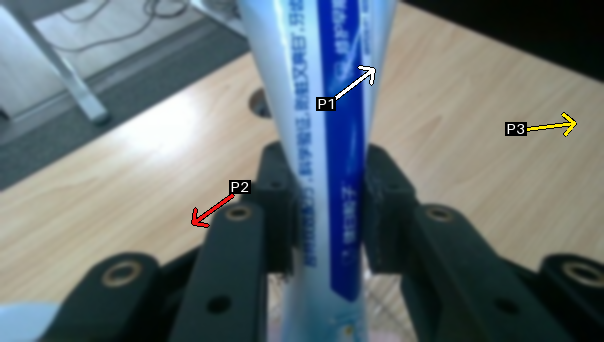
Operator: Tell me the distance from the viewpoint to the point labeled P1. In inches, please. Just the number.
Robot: 3.5
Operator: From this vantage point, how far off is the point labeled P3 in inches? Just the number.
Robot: 11.1
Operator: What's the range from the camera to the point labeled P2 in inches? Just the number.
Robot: 9.5
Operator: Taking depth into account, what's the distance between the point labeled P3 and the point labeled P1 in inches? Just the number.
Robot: 11.8
